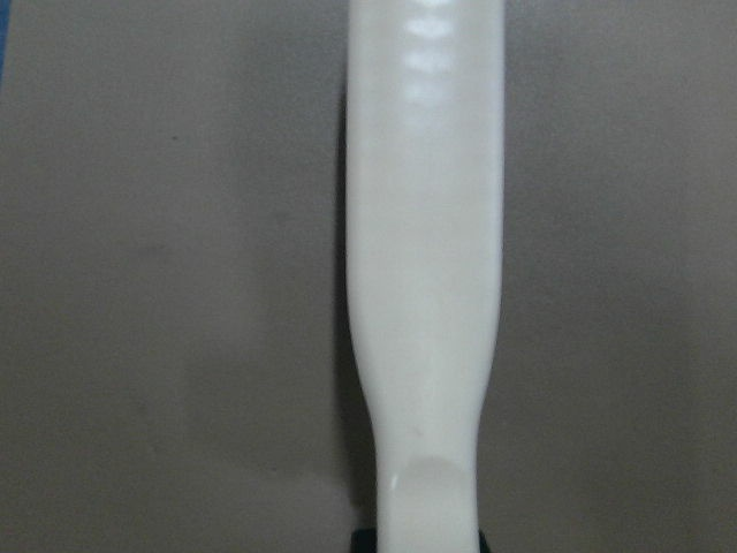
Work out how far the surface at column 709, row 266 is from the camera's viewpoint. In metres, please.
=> I'd say 0.188 m.
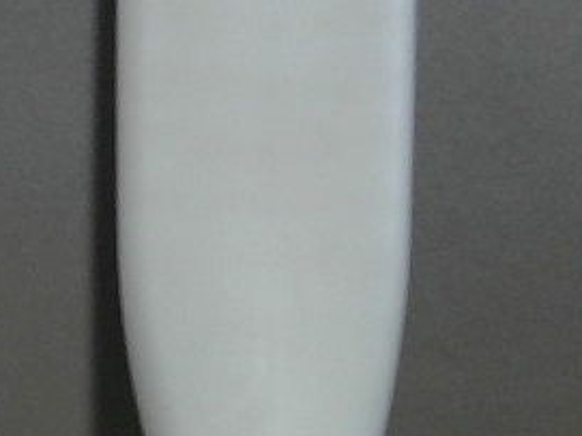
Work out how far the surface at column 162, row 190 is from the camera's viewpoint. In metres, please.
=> I'd say 0.145 m.
